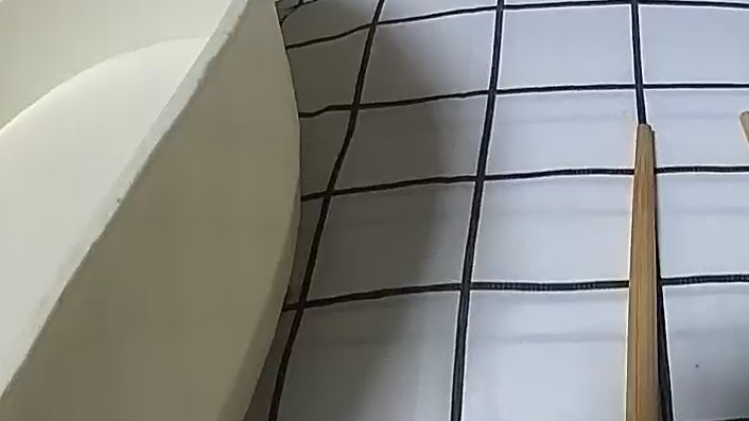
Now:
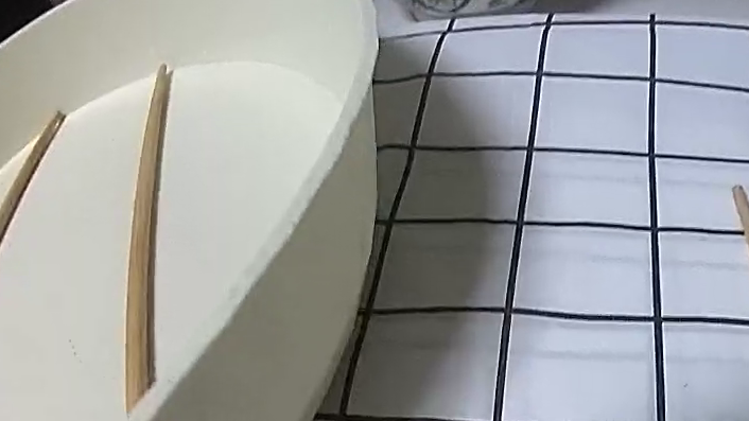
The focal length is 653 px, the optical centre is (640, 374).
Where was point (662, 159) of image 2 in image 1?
[653, 90]
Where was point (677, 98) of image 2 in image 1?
[666, 19]
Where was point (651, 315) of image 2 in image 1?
[650, 276]
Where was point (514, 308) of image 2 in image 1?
[474, 281]
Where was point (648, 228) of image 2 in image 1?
[641, 171]
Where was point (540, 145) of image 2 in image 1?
[504, 87]
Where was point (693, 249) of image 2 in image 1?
[697, 193]
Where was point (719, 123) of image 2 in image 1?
[719, 44]
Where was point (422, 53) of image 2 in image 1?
[366, 3]
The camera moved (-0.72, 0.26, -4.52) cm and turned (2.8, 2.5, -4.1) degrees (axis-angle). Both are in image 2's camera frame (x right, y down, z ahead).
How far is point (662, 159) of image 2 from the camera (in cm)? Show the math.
Match in image 1: (653, 90)
Lens distortion: too large to triangulate
Depth ≈ 24.3 cm
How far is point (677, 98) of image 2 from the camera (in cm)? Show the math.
Match in image 1: (666, 19)
Lens distortion: too large to triangulate
Depth ≈ 25.3 cm
